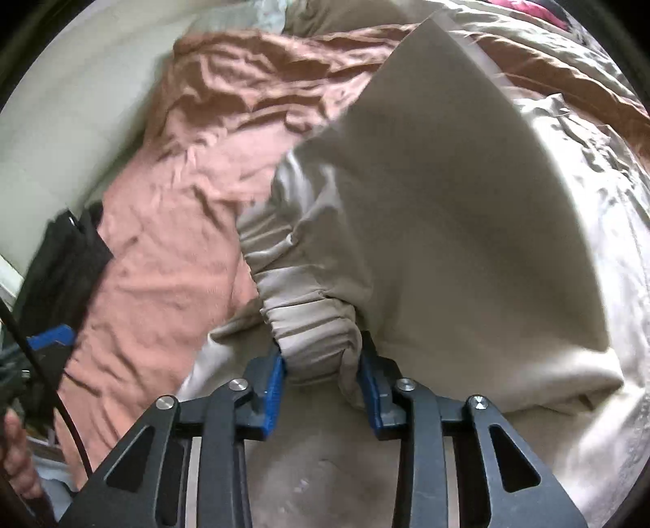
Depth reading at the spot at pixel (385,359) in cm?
9.5
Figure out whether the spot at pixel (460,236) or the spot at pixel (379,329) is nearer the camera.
spot at pixel (460,236)
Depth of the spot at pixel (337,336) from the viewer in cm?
10.2
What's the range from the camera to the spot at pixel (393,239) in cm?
10.7
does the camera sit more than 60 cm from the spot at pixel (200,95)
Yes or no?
No
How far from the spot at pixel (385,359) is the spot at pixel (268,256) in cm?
7.2
